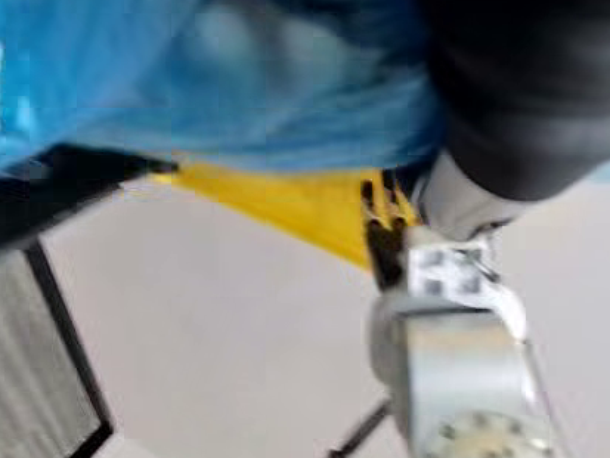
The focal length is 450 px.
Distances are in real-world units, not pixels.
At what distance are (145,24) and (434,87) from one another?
9.0 centimetres

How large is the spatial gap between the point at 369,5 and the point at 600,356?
41.3cm

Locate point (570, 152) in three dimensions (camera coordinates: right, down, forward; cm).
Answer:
(3.8, -1.1, 5.9)

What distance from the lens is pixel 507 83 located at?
5.3 centimetres

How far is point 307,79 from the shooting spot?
10.3cm

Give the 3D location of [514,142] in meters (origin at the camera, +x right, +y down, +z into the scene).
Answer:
(0.030, -0.012, 0.059)

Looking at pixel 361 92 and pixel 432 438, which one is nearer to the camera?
pixel 361 92

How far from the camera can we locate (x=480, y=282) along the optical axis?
0.582 ft

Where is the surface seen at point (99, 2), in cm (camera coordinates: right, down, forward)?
(-5.8, -6.6, 13.4)

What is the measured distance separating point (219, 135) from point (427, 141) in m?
0.065

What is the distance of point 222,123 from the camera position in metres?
0.132

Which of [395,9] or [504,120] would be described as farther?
[395,9]

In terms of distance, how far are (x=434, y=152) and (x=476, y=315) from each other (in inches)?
4.20

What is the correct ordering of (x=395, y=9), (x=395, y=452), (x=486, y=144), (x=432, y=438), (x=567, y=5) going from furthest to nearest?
(x=395, y=452)
(x=432, y=438)
(x=395, y=9)
(x=486, y=144)
(x=567, y=5)

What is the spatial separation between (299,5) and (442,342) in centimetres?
13.2

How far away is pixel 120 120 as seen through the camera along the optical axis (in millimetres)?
152

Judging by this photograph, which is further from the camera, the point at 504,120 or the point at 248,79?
the point at 248,79

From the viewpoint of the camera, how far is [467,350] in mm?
168

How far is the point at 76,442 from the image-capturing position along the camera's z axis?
1.160 meters

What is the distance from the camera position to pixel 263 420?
0.748 m

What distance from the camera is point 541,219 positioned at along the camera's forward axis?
0.330m

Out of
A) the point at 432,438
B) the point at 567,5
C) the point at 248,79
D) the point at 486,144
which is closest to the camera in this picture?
the point at 567,5

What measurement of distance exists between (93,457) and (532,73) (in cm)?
130.1
